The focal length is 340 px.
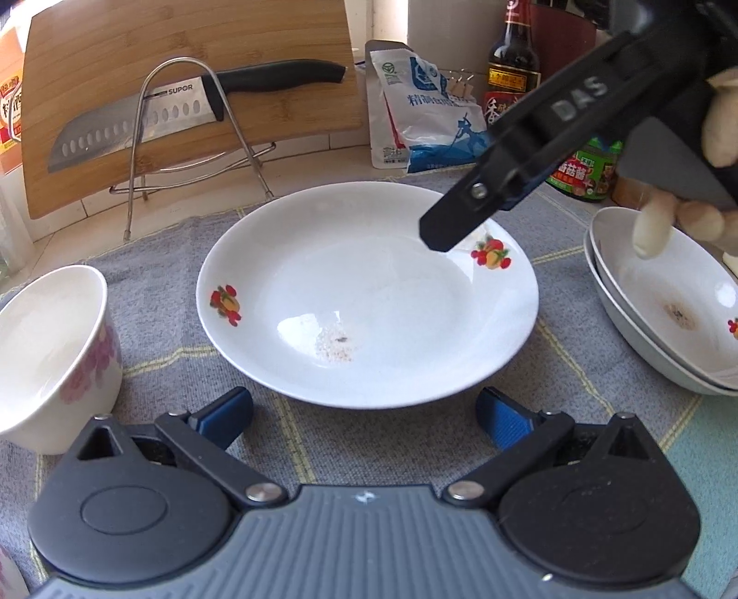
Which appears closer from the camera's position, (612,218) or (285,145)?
(612,218)

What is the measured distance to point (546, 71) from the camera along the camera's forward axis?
310 mm

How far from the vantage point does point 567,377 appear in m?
0.161

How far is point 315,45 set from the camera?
259mm

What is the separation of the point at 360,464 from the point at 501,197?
0.382 feet

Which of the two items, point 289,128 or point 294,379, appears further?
point 289,128

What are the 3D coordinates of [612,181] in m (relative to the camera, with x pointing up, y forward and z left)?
(0.159, 0.330, -0.309)

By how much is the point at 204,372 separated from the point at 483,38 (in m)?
0.520

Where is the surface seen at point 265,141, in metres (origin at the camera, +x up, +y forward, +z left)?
(0.153, 0.281, 0.091)

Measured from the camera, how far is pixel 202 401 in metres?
0.152

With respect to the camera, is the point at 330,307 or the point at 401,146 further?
the point at 401,146

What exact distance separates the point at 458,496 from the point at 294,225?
205 millimetres

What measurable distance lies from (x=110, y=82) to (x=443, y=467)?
1.283ft

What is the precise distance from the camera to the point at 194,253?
0.238m

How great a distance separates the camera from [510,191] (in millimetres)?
105

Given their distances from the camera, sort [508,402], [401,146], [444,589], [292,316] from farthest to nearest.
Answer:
[401,146] → [292,316] → [508,402] → [444,589]

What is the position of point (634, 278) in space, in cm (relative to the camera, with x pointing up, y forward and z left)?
(2.5, 21.7, -21.8)

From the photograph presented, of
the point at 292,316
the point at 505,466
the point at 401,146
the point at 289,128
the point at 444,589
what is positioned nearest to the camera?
the point at 444,589

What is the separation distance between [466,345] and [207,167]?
1.127 feet

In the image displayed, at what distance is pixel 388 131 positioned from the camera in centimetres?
34.8

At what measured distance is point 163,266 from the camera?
0.745 ft

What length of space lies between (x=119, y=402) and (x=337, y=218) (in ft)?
0.606

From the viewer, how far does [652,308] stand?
19.1 centimetres
